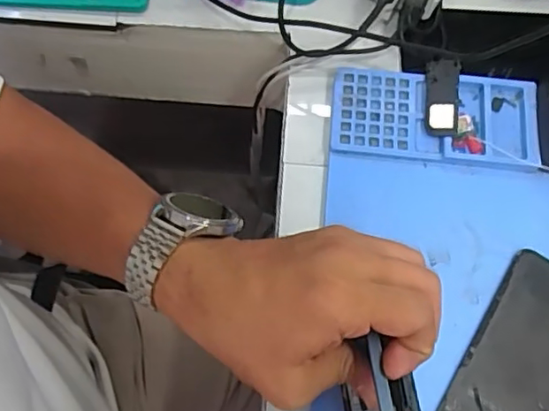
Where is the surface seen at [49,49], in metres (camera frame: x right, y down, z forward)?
(-0.189, -0.130, 0.492)

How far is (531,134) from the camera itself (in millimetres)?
410

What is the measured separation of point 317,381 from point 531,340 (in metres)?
0.163

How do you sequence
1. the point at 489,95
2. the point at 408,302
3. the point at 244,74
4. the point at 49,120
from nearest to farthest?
the point at 408,302 → the point at 49,120 → the point at 489,95 → the point at 244,74

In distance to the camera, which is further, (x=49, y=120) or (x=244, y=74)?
(x=244, y=74)

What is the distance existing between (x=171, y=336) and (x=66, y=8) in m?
0.294

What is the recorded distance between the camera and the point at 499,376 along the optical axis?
362 mm

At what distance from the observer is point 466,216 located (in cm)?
40.5

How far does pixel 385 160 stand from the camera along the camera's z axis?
0.413 meters

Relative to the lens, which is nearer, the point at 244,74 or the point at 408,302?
the point at 408,302

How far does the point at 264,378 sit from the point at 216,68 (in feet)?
0.984

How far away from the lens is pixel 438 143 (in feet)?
1.360

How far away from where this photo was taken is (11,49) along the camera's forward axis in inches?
19.56

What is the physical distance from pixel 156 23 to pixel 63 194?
17.9cm

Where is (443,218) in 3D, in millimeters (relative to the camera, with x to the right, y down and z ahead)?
(119, 10, 403)

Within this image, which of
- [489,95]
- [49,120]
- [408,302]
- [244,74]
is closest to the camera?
[408,302]

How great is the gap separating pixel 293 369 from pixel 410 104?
22.9 cm

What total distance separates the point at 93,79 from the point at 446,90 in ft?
1.026

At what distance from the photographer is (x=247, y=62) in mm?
487

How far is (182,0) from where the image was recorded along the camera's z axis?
0.462 metres

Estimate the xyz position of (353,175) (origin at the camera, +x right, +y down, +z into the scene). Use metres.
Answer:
(0.057, -0.021, 0.411)

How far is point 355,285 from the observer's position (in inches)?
10.61
